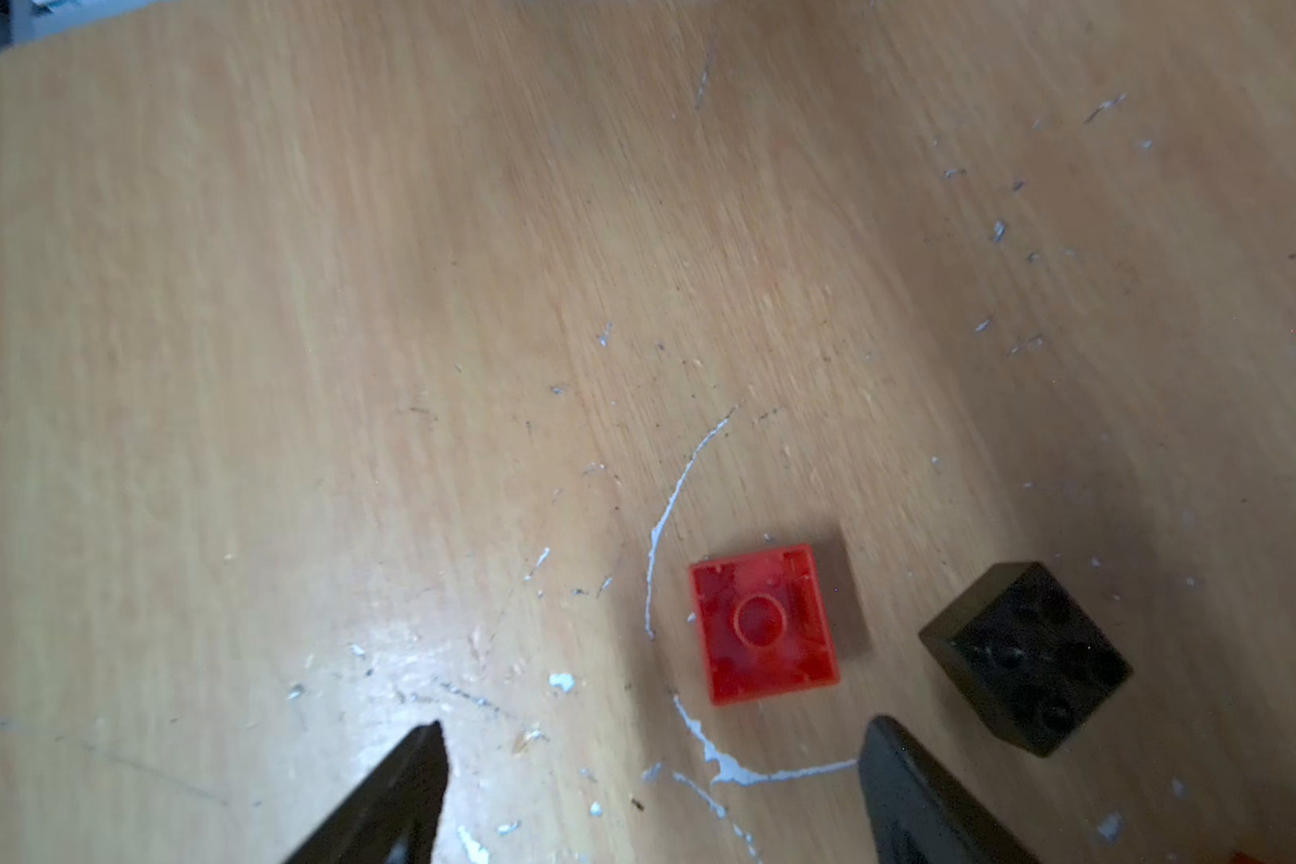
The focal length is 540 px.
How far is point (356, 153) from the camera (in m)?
0.20
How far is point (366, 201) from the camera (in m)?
0.19
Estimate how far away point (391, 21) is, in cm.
21.2
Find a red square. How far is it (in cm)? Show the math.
Position in the image: (765, 634)
Opposite edges: (701, 635), (824, 613)
Span in pixels = sqrt((824 - 701)^2 + (635 - 613)^2) = 125 px
Actual span ≈ 3.1 cm
Depth = focal length * actual span / span in pixels = 540 * 3.1 / 125 = 13.4 cm
